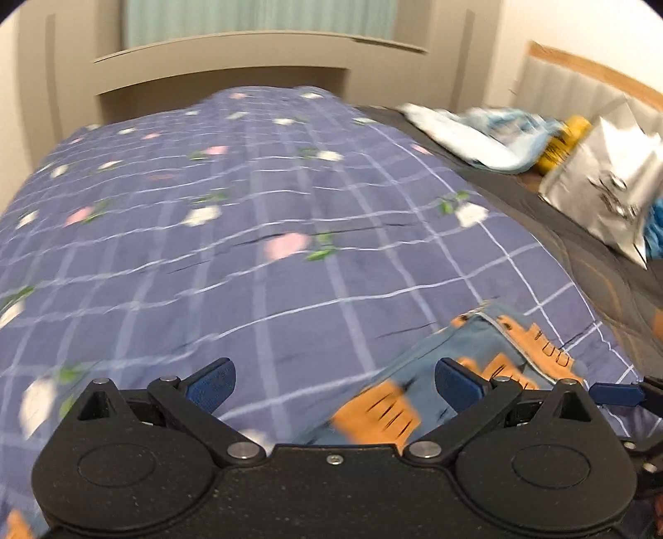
### Where in the image do you see a beige headboard, and how far from the camera (in inches)?
<231, 70>, 49.7 in

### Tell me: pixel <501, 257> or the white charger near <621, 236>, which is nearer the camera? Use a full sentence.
I can't tell, because I don't see any white charger.

